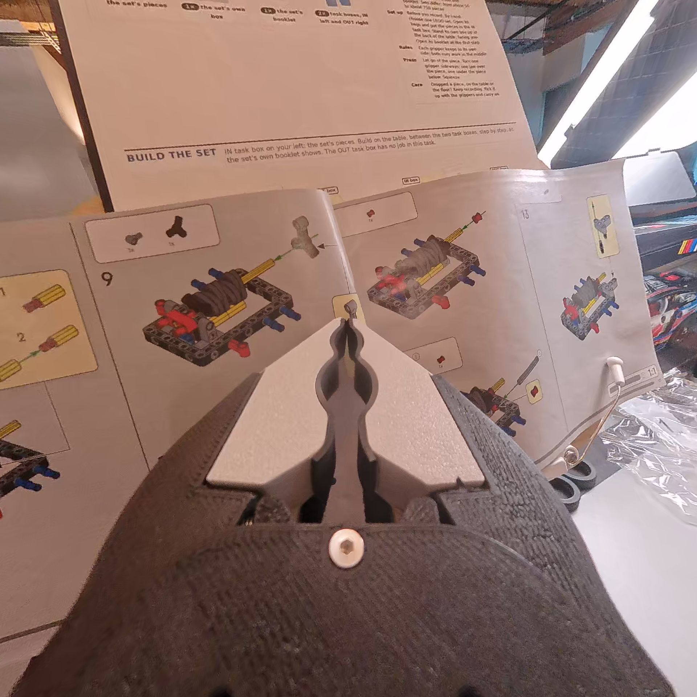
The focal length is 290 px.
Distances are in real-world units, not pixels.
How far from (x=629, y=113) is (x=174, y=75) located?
39.3 cm

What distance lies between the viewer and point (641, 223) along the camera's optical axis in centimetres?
41.1

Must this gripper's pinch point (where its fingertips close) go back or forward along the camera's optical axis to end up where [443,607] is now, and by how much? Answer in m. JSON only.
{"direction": "back", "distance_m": 0.109}

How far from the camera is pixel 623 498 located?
0.331 m

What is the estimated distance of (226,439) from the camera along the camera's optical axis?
2.91 inches

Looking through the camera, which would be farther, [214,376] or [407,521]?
[214,376]

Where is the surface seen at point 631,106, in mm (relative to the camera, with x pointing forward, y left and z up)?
(278, -269, 231)

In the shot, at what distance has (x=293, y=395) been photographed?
0.287ft

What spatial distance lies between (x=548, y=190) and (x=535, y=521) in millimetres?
239

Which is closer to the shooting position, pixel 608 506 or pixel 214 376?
pixel 214 376

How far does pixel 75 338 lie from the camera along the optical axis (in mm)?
132

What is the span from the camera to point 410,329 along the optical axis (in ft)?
0.573

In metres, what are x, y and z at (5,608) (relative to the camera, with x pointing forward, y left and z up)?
(0.139, 0.163, -0.123)

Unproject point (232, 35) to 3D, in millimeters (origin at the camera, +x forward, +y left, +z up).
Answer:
(172, 68, 184)

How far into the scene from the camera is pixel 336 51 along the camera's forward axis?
18.8cm

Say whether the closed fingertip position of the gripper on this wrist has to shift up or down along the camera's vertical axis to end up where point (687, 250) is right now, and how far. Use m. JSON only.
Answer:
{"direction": "up", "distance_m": 0.113}

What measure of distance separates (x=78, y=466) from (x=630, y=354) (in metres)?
0.378

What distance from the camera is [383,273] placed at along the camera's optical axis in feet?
0.569

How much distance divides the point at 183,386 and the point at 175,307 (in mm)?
39

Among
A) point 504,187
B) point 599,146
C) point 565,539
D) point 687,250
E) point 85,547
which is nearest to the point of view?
point 565,539

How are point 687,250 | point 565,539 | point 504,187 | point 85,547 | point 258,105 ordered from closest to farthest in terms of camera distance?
point 565,539
point 85,547
point 258,105
point 504,187
point 687,250

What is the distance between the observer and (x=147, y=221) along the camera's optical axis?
132 mm

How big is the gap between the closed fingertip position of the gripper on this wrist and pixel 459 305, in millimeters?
74

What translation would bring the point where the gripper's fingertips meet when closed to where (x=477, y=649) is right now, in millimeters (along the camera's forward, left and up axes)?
(-113, -18, -56)

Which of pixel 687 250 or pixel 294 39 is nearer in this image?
pixel 294 39

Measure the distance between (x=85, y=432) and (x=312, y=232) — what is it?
145 mm

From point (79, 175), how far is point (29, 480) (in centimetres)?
448.0
